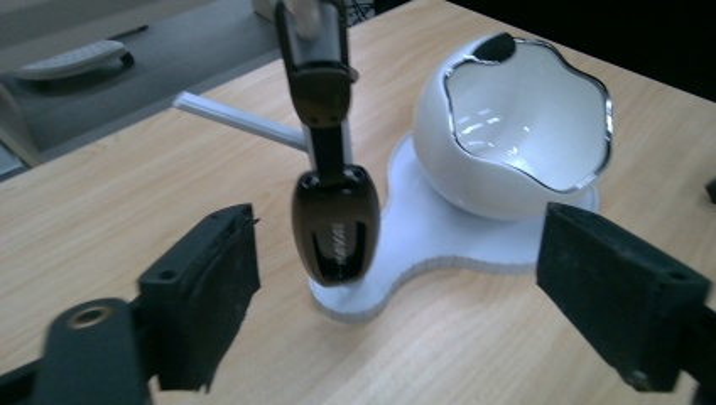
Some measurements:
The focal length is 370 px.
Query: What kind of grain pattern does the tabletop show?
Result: Wood
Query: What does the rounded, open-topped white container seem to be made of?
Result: It seems to be made of glossy ceramic or hard plastic.
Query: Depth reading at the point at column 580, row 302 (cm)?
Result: 8.2 cm
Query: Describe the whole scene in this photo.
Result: A white stand with a rounded base sits on a light tabletop, with a dark glossy fob-like object hanging from it and a shiny white rounded container resting on its base. Two black gripper fingers reach in from the lower left and right. A grey floor is visible beyond the table at the upper left.
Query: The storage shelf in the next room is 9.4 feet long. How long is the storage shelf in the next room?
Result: 9.4 feet
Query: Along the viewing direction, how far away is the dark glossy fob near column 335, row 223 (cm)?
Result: 16.7 cm
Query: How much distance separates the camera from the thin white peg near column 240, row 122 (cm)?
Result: 14.3 cm
